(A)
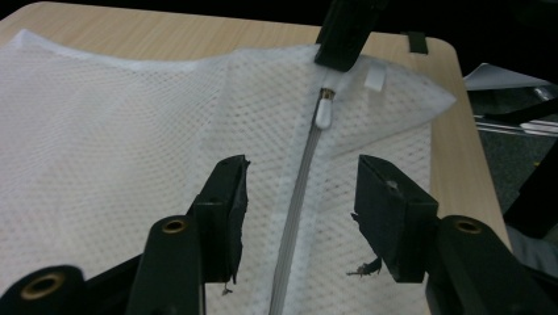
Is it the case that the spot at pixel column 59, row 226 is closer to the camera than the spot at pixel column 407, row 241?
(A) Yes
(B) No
(B) No
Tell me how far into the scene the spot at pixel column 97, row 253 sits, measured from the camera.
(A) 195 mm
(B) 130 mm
(A) 195 mm
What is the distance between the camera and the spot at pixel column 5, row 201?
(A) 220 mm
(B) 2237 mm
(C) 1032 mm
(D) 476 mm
(A) 220 mm
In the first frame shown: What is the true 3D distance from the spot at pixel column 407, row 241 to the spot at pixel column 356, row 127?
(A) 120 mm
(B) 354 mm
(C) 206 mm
(A) 120 mm
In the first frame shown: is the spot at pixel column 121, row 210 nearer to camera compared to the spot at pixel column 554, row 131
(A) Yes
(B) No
(A) Yes
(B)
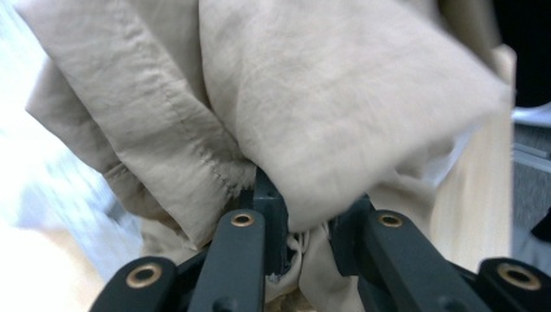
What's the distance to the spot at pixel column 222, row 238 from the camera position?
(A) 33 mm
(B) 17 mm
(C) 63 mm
(C) 63 mm
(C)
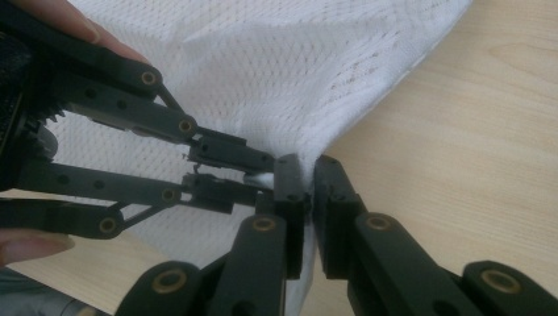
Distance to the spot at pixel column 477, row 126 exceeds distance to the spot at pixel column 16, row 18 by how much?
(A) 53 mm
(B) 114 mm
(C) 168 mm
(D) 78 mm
(D) 78 mm
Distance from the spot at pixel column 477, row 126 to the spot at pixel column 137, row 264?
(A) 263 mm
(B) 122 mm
(A) 263 mm
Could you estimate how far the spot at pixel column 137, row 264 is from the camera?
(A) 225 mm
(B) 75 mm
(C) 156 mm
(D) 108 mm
(A) 225 mm
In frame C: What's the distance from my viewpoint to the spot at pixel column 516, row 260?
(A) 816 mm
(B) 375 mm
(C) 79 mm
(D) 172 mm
(D) 172 mm
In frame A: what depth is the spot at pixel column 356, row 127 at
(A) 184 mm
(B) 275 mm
(A) 184 mm
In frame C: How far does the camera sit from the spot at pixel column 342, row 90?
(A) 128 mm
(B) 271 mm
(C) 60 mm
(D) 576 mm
(A) 128 mm
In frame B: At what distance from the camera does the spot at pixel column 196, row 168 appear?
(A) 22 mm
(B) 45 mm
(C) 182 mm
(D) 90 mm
(D) 90 mm
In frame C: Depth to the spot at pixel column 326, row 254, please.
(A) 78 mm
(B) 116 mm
(A) 78 mm
